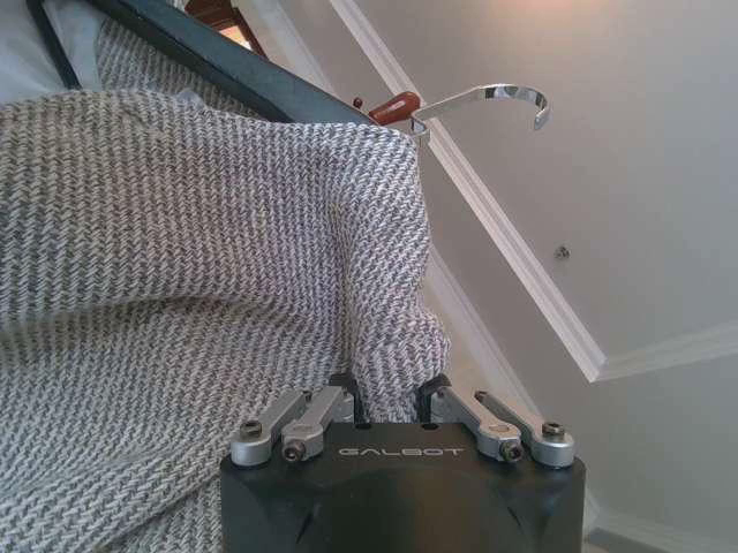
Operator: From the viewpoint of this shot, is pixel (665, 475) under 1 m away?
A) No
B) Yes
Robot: A)
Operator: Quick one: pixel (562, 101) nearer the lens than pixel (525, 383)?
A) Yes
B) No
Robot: A)
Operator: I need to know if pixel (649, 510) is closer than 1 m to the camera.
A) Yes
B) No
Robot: B)
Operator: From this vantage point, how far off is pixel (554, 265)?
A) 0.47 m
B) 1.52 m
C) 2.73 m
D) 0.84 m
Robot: C)
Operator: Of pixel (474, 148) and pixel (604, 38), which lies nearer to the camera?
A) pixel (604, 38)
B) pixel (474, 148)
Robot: A)
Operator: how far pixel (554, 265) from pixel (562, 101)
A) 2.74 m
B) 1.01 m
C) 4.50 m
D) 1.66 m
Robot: B)
